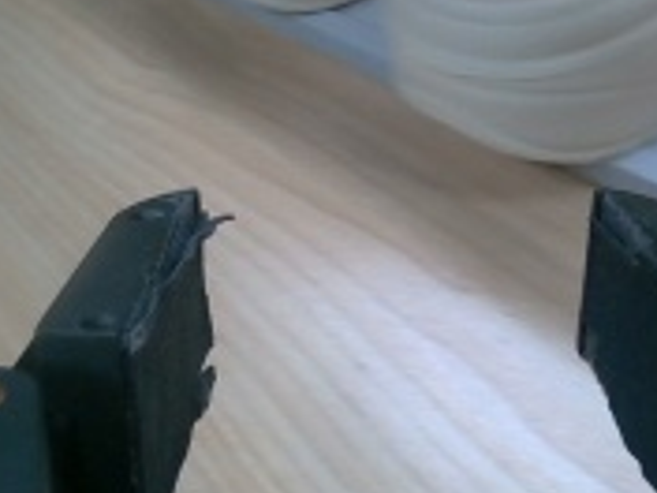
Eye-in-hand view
Check: pixel (121, 177) nearer than 200 mm to camera? (Y/N)
N
Which would the camera see as farther away: pixel (240, 61) or pixel (255, 319)?
pixel (240, 61)
Range to pixel (289, 158), in millimetres? Number only.
262
quick q: pixel (367, 468) farther from cam than pixel (16, 121)? (Y/N)
N
how far away is pixel (222, 117) from the camera in this shot
Report lengths in millimetres. Number only.
281
